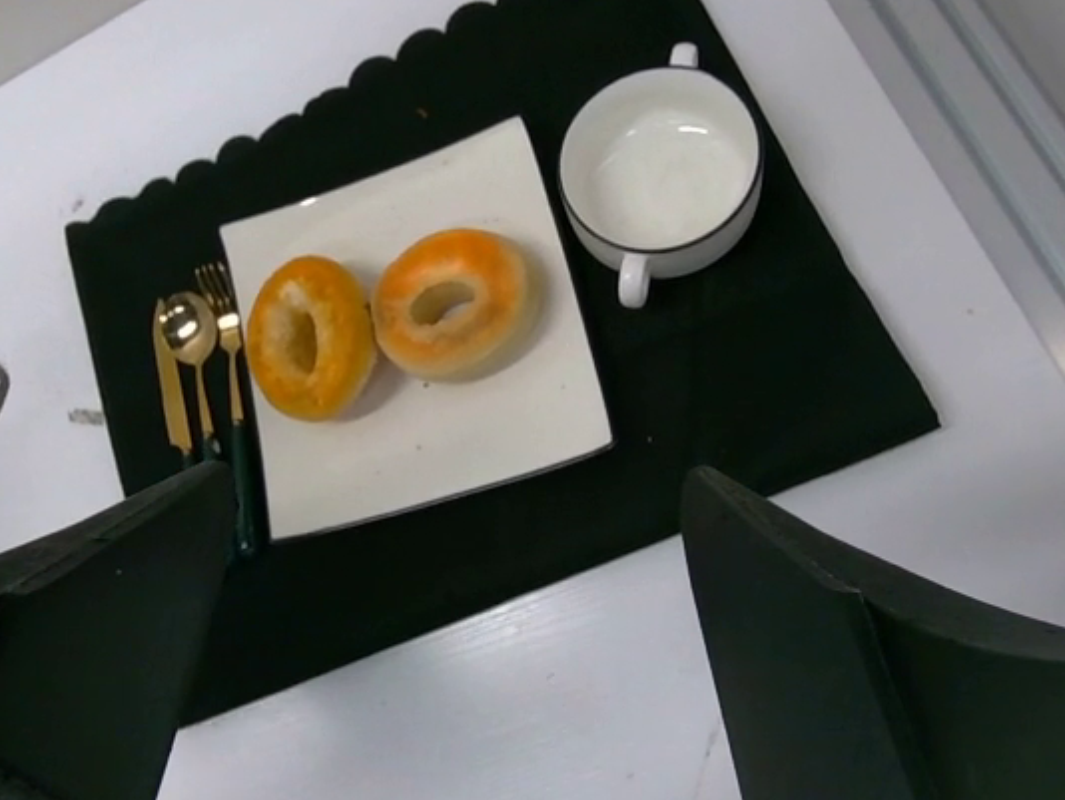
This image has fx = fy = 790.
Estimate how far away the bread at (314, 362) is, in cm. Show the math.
Physical size ≈ 9.8 cm
Opposite edges: (292, 260), (327, 420)
Size in pixels = √((327 − 292)² + (420 − 260)²) = 164 px
Distance from the camera = focal length × physical size / size in pixels = 790 × 9.8 / 164 = 47.2 cm
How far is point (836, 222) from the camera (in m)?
0.431
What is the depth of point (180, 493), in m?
0.128
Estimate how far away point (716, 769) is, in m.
0.394
